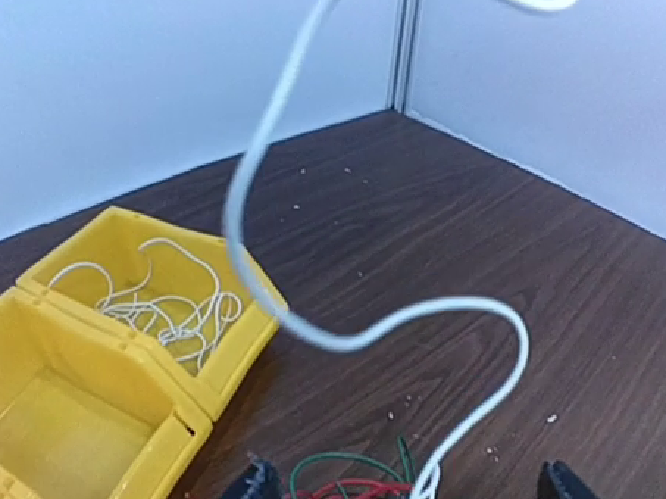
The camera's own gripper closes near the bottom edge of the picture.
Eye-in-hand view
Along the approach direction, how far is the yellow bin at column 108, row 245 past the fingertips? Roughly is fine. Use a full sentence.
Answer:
The approach-axis offset between the TCP and the yellow bin at column 108, row 245 is 27 centimeters.
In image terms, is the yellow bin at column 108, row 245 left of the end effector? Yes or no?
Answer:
Yes.
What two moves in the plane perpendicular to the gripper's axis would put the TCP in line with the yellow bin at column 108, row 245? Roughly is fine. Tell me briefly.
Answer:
Move 26 centimeters to the left and 8 centimeters down.
